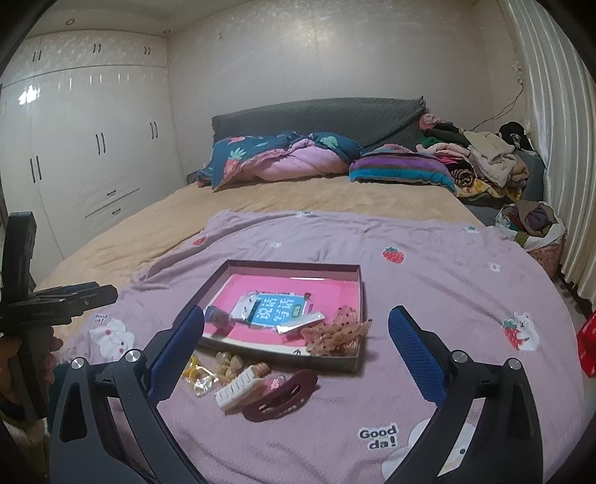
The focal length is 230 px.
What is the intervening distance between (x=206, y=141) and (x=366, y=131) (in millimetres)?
1851

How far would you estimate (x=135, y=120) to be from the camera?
1833mm

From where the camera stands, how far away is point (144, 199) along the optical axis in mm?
2173

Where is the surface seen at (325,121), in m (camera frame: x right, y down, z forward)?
(0.267, -1.139, 1.901)

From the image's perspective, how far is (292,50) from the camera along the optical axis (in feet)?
5.681

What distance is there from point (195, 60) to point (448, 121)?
291.9 centimetres

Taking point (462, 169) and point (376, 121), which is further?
point (376, 121)

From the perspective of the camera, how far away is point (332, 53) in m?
1.662

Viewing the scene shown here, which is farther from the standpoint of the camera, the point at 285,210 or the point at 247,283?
the point at 285,210

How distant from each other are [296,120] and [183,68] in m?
1.821

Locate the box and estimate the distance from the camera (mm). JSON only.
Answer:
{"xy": [358, 297], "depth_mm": 395}

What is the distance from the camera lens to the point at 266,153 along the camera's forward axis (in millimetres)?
1319

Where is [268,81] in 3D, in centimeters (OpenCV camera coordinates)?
(-29.8, -172.1, 195.5)

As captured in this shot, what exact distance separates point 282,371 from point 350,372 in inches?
3.78

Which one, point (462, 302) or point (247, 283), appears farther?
point (247, 283)

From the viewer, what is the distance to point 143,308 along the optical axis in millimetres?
420

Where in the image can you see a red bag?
[589, 342]

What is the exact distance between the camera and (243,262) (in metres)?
0.515

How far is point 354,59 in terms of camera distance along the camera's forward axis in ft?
5.376
